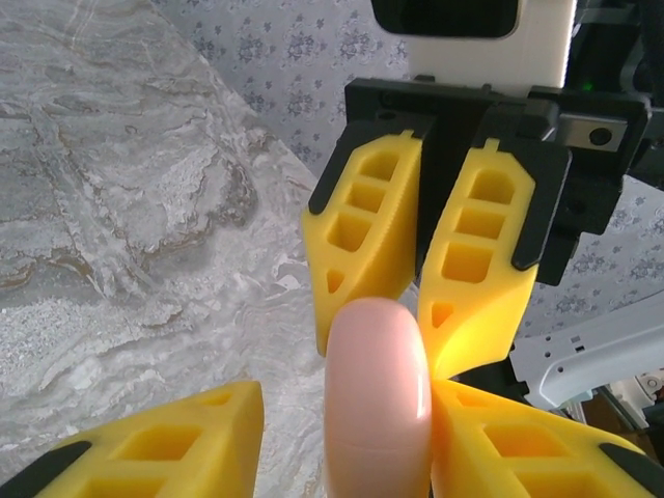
The spot at x=469, y=241 — depth? In cm, please. Format: JSON
=> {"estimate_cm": 10.0}
Less than 8.1cm between the lens and the spot at x=544, y=167? Format: JSON
=> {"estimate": false}
what is distance of the spot at x=455, y=366 to the camera
In cm, please. Format: JSON
=> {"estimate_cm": 10.1}
